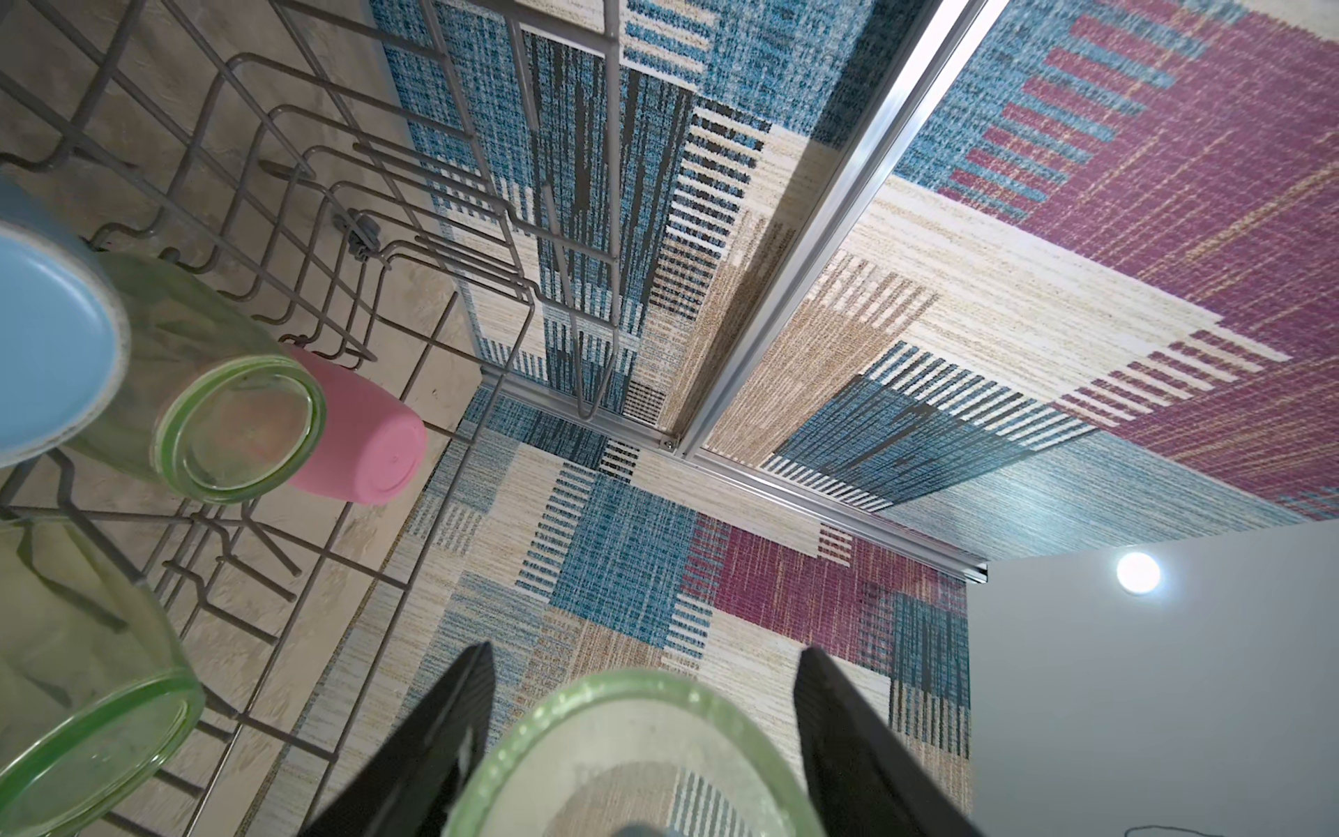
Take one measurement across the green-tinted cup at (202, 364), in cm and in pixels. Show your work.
Actual size ≈ 7.6 cm
Endpoints: (159, 480), (226, 301)
Size in the image = √((226 − 159)² + (480 − 301)²) = 191 px
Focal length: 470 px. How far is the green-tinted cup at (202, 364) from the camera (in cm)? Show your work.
Depth = focal length × actual size ÷ size in the image = 470 × 7.6 ÷ 191 = 18.7 cm
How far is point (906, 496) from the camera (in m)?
0.73
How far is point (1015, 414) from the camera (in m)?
0.49
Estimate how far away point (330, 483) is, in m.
0.27
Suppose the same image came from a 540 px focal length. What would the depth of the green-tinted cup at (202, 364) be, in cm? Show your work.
Depth = focal length × actual size ÷ size in the image = 540 × 7.6 ÷ 191 = 21.5 cm
